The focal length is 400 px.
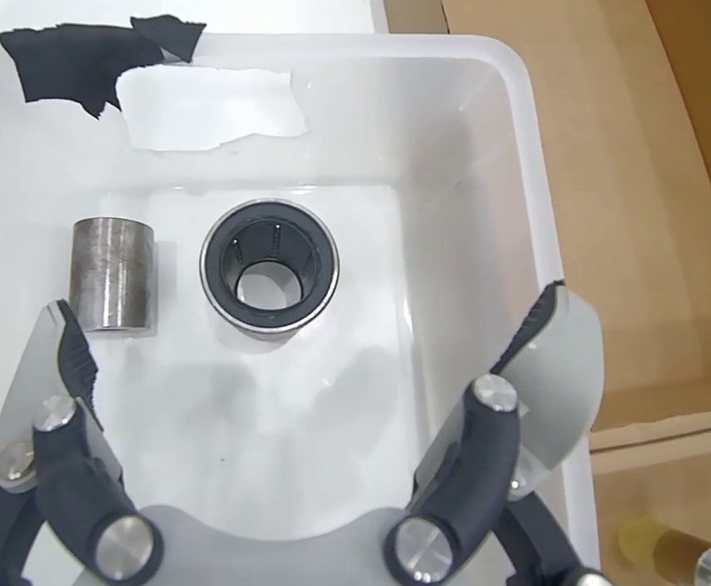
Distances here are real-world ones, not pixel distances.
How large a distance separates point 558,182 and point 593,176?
25 millimetres

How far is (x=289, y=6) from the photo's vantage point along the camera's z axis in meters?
0.240

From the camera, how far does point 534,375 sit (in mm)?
90

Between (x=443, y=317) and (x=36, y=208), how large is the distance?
0.636 feet

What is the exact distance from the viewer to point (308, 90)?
14.8cm

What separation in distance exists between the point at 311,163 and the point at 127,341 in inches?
5.24

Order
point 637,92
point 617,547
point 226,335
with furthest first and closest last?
point 637,92
point 617,547
point 226,335

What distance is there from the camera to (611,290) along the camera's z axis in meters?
0.246

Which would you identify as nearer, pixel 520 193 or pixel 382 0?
pixel 520 193

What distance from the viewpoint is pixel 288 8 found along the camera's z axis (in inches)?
9.42

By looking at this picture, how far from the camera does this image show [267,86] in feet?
0.468

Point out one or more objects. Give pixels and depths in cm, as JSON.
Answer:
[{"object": "black bearing", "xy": [268, 280], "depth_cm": 21.0}, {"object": "steel sleeve", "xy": [113, 275], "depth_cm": 16.2}]

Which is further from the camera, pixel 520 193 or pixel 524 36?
pixel 524 36

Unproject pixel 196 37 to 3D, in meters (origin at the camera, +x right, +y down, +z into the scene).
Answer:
(-0.052, -0.084, 0.118)

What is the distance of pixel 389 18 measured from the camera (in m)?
0.245

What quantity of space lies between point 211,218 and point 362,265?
0.088m

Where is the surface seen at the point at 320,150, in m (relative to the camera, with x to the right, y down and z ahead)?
(-0.018, -0.070, 0.191)

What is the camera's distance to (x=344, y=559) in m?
0.058
